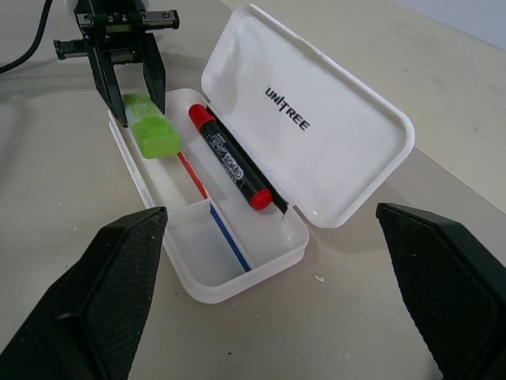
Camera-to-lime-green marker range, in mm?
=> About 239mm.
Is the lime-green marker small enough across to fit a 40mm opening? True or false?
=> True.
